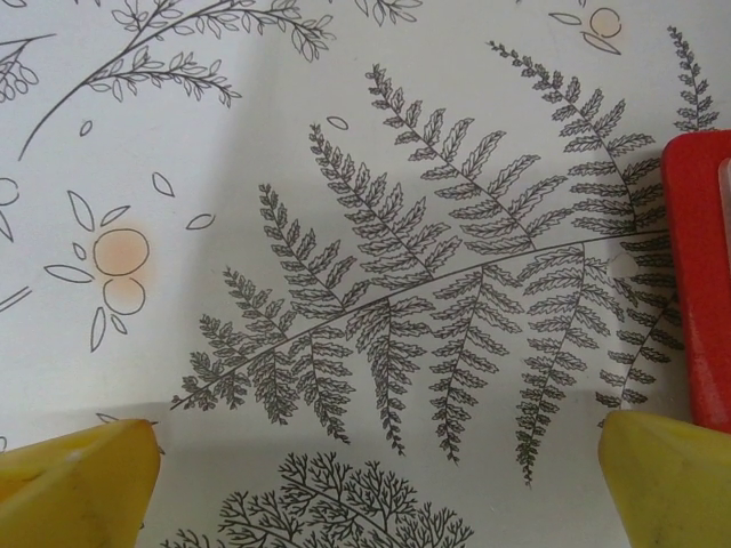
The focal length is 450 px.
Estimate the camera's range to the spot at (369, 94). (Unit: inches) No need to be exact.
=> 4 inches
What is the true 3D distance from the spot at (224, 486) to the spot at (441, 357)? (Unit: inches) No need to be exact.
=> 2 inches
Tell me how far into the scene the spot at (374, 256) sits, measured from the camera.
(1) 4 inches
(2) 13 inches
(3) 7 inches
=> 1
